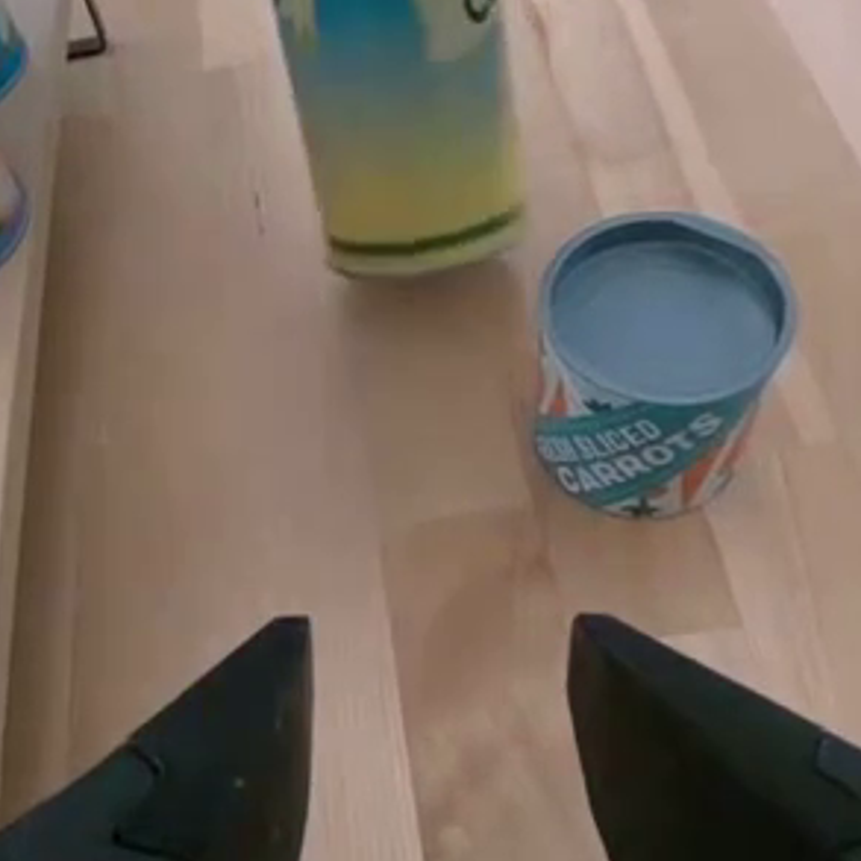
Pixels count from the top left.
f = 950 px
What gripper opening do I need for the blue lid near column 671, row 310? (in m) Leave out the unit.
Answer: 0.064
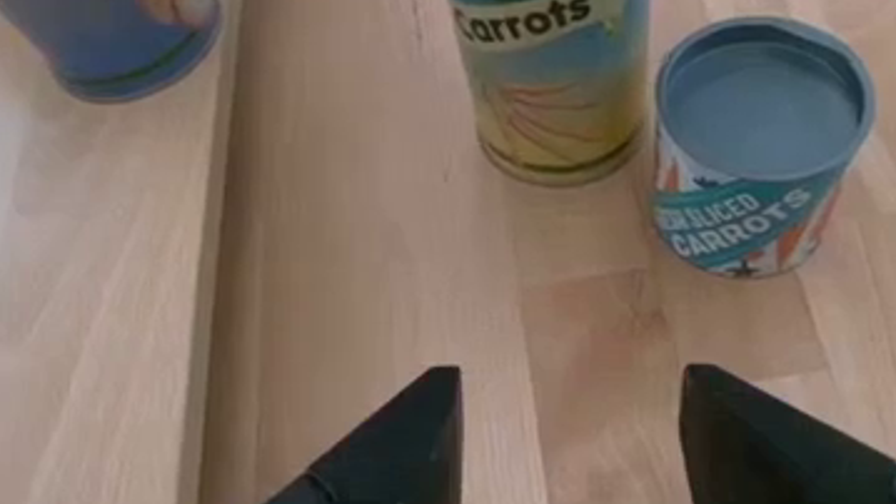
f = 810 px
What gripper opening do I need for the blue-topped can near column 762, row 88? (in m) Leave out the unit.
Answer: 0.057
